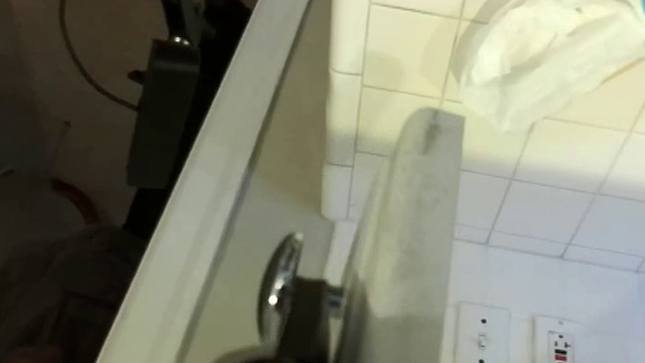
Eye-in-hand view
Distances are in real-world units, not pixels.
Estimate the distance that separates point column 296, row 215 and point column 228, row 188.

roughly 10.8 centimetres

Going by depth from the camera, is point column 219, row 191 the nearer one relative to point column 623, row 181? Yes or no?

no

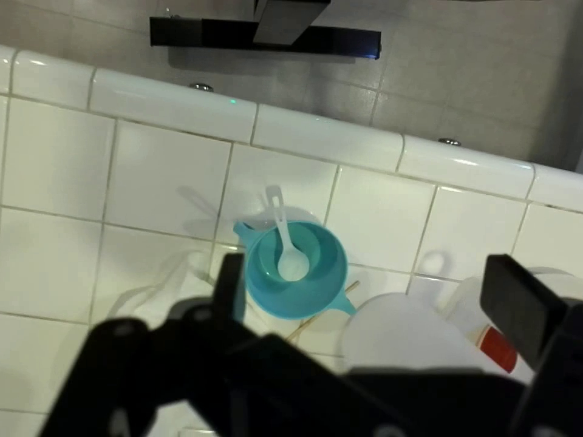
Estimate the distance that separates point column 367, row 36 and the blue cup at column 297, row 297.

roughly 100.3 centimetres

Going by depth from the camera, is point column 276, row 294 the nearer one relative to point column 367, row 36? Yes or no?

yes

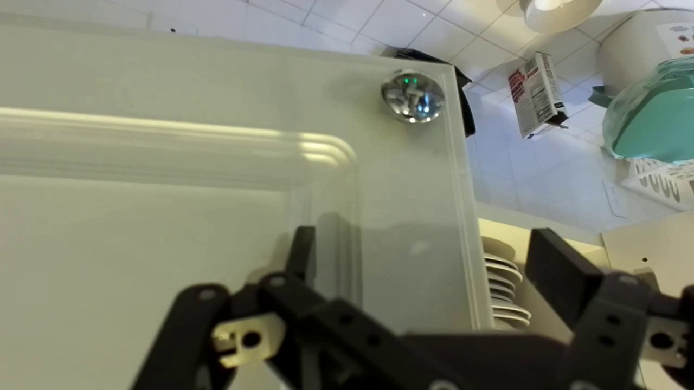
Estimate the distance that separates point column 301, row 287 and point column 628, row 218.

roughly 134.5 centimetres

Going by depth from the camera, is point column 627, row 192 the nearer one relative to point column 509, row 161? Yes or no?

no

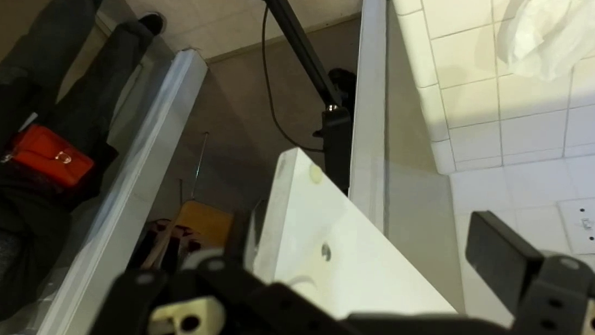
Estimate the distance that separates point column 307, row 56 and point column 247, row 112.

roughly 171.7 centimetres

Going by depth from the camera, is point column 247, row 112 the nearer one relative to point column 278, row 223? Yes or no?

no

